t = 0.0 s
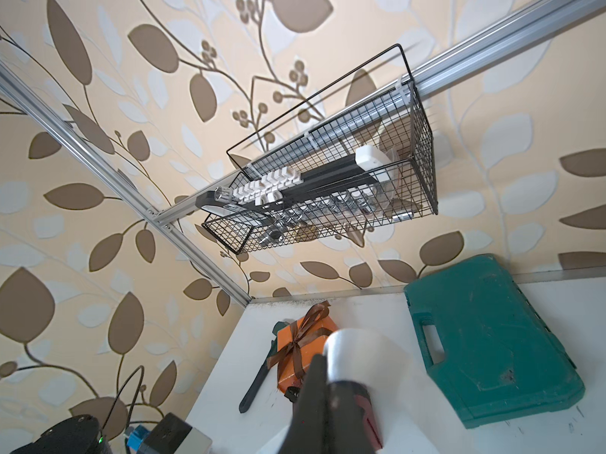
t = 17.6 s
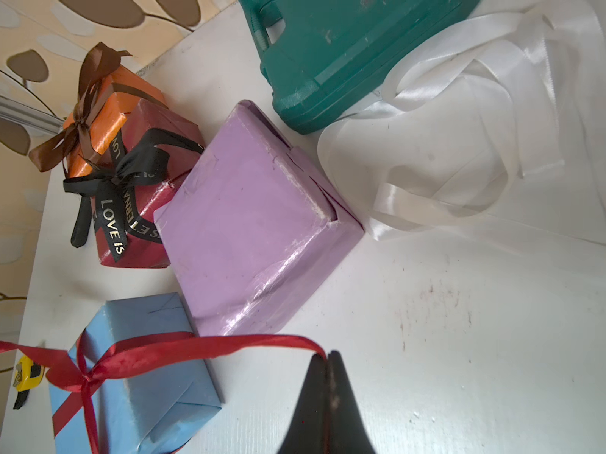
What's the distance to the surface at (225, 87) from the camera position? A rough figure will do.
36 cm
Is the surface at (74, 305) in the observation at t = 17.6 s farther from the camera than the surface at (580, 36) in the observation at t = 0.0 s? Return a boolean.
True
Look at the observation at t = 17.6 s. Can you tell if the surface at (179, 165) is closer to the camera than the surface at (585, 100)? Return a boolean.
False
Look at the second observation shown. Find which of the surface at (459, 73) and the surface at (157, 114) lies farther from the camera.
The surface at (157, 114)
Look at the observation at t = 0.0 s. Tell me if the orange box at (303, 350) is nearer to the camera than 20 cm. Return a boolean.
False
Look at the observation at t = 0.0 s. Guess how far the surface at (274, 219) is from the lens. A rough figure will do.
42 cm
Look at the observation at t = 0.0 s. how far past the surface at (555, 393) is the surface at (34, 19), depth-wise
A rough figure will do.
24 cm
